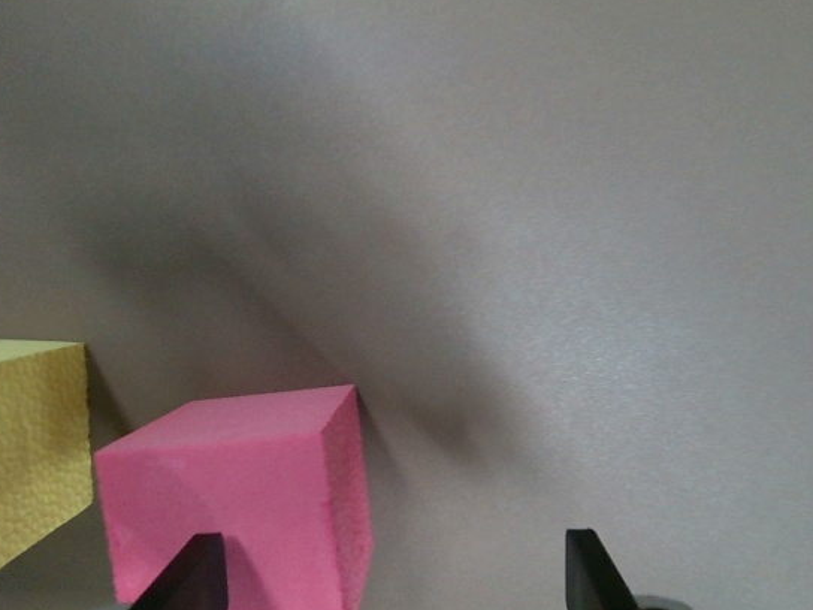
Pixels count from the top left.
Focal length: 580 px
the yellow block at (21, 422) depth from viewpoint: 7 in
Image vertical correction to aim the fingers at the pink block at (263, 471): up
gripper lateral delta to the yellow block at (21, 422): 4 in to the left
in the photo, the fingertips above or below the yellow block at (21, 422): below
